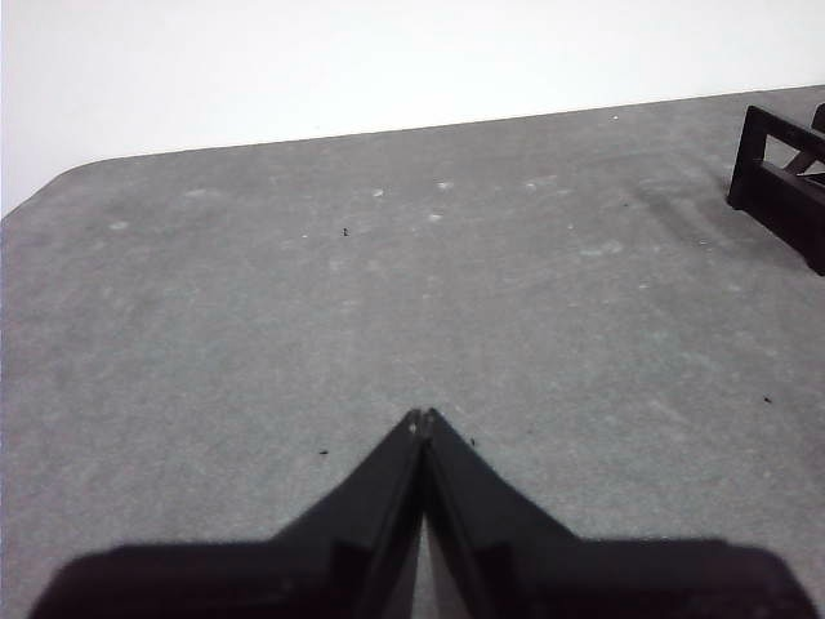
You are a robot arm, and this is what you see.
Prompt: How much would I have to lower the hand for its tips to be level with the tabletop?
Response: Approximately 11.7cm

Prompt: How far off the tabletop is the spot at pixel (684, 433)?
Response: Approximately 0.0cm

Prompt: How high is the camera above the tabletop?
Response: Approximately 21.0cm

